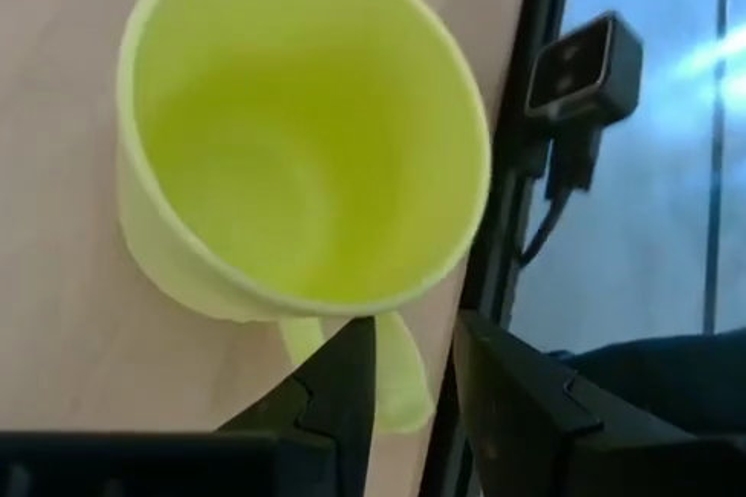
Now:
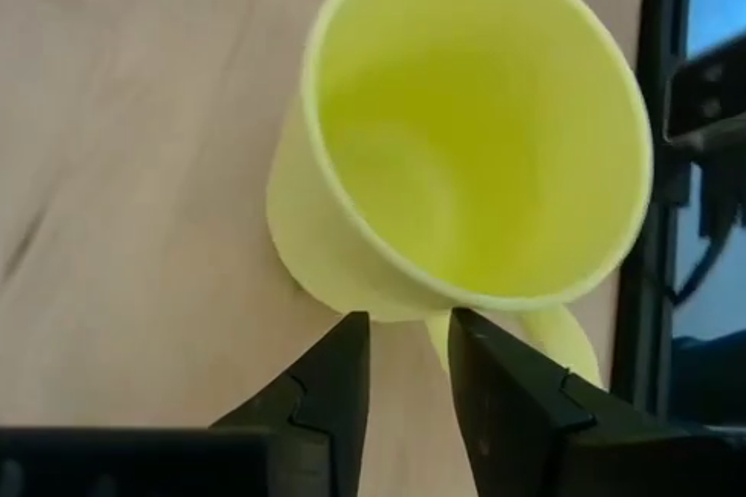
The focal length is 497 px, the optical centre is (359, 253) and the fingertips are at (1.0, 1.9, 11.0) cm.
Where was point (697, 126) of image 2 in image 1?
[552, 99]
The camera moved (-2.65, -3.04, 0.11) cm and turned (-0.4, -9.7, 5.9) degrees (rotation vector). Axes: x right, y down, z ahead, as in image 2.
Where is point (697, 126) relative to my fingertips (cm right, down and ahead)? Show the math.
Match in image 1: (552, 99)
Lens distortion: small
Corrected for the turn = (552, 99) rotated by (0.4, 9.7, -5.9) degrees = (638, 57)
Shift in y = 57 - 126 = -69 px
Pixels from centre = 57 - 253 = -196 px
Depth = (focal length × move down - pixels from centre × move ahead) / shift = (497 × (-3.04) - (-196) × 0.11) / (-69) = (-1510.88 - (-21.56)) / (-69) = -1489.32 / (-69) = 21.6 cm
Right of the camera ≈ 14.9 cm
Down from the camera ≈ -5.6 cm
From the fingertips = (right, down, depth) - fingertips = (14.9, -5.6, 21.6) - (1.0, 1.9, 11.0) = (13.9, -7.5, 10.6) cm
Between the fingers? no
